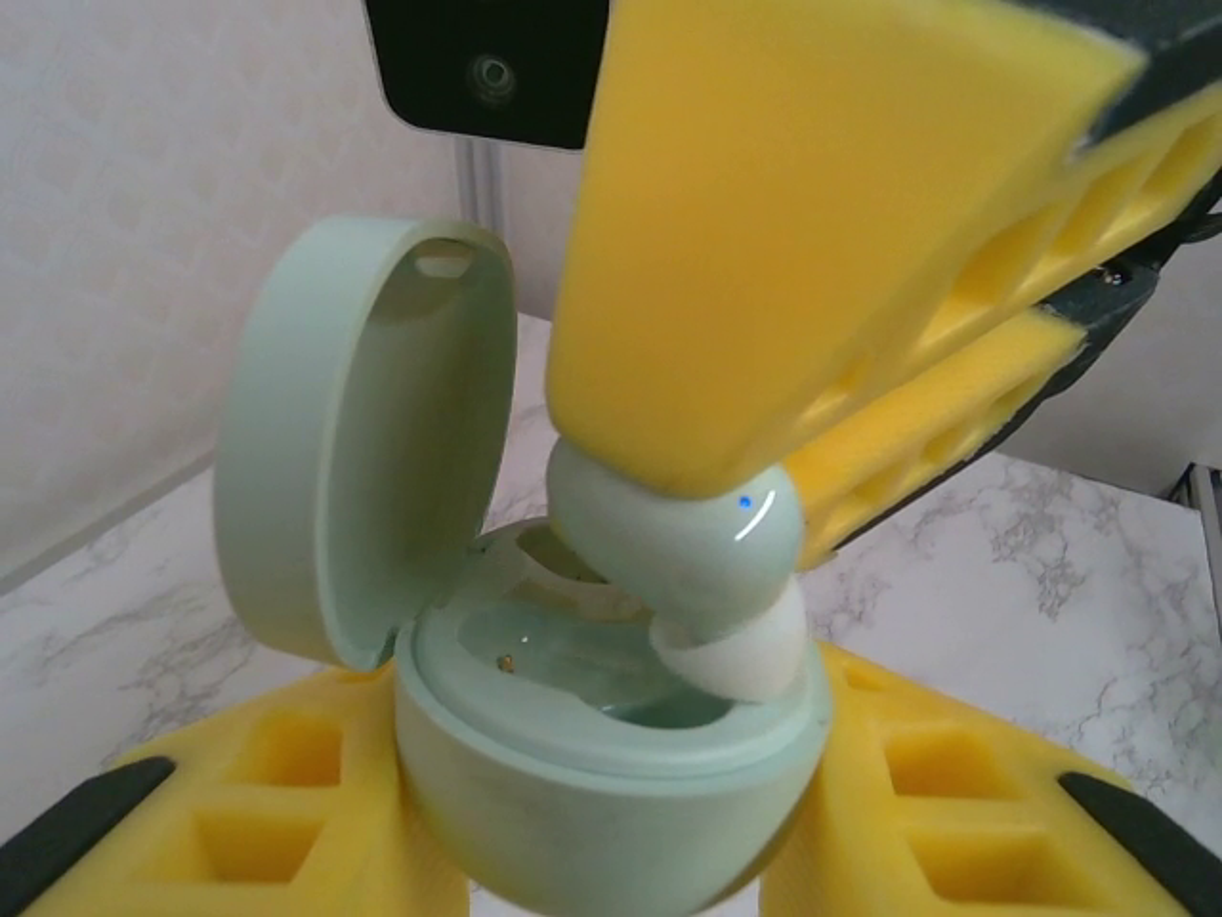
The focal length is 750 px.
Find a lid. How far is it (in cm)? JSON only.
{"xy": [371, 390], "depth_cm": 7.1}
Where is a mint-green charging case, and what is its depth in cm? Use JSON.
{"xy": [592, 788], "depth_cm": 5.1}
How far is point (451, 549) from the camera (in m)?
0.09
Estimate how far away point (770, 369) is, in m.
0.05
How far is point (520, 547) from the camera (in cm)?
8.6
